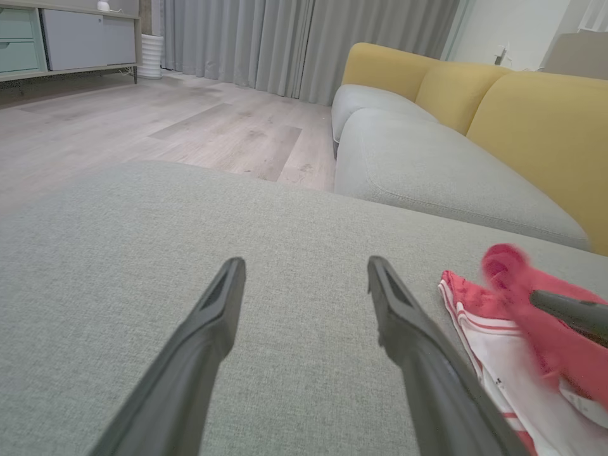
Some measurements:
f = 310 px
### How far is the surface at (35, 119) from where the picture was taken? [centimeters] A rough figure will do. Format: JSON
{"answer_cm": 152}

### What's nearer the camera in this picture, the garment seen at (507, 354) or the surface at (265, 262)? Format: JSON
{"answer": "garment seen at (507, 354)"}

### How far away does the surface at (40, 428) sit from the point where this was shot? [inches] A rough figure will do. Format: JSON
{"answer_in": 6}

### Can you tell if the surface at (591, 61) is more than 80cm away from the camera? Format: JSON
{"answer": true}

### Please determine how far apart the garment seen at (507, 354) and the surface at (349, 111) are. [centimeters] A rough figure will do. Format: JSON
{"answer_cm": 173}

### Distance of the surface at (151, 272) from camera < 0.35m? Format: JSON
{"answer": true}

